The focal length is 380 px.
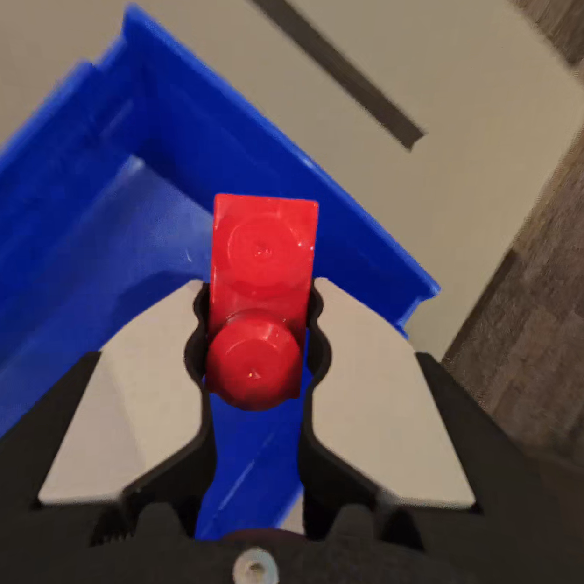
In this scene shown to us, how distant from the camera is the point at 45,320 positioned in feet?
0.790

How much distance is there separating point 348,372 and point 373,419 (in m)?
0.014

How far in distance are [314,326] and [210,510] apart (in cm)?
23.0

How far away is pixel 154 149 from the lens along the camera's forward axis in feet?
0.869

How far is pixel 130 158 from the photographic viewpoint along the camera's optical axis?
0.261m

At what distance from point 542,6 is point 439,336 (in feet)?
5.023

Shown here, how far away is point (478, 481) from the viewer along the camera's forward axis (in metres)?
0.066

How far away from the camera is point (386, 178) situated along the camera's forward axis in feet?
1.101

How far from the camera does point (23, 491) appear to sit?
5.6 centimetres

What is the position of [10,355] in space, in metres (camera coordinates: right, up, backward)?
(-0.190, -0.043, -0.233)

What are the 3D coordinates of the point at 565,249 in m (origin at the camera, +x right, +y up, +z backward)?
(0.914, 0.134, -1.381)

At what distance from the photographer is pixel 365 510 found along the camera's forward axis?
5.9 centimetres

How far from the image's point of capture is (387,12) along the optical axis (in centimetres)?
33.8

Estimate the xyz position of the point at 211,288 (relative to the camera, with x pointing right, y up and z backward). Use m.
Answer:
(-0.024, 0.000, -0.109)

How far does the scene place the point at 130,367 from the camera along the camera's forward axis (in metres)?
0.084
